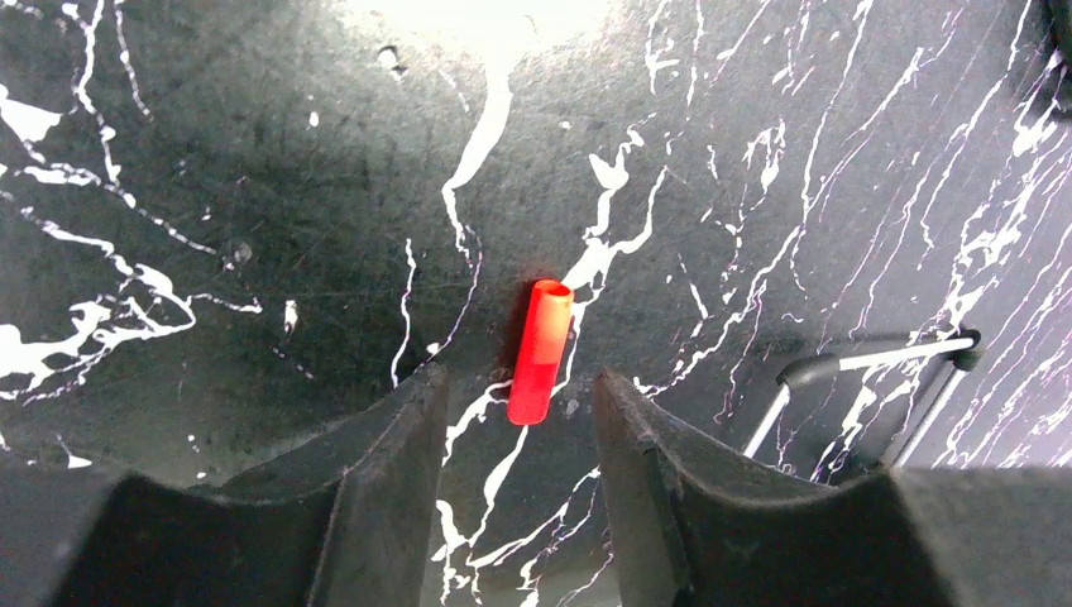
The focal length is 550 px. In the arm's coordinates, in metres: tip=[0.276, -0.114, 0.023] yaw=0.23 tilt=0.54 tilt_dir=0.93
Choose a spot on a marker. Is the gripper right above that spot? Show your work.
Marker: at (549, 316)
Where the gripper would land: (509, 363)
Offset right in the image ~ 0.010 m
Offset up in the image ~ 0.015 m
Image right, in the arm's axes = (cos(yaw), sin(yaw)) = (cos(0.23), sin(0.23)) = (0.974, 0.228)
Image up, in the arm's axes = (-sin(yaw), cos(yaw)) = (-0.228, 0.974)
Move = offset right * image right + offset up * image up = 0.010 * (0.974, 0.228) + 0.015 * (-0.228, 0.974) = (0.006, 0.017) m
New position = tip + move = (0.276, -0.114) + (0.006, 0.017) = (0.282, -0.097) m
Length of the move = sqrt(0.006**2 + 0.017**2) = 0.018 m
Lined up (within 0.02 m)? 0.018 < 0.02, so yes
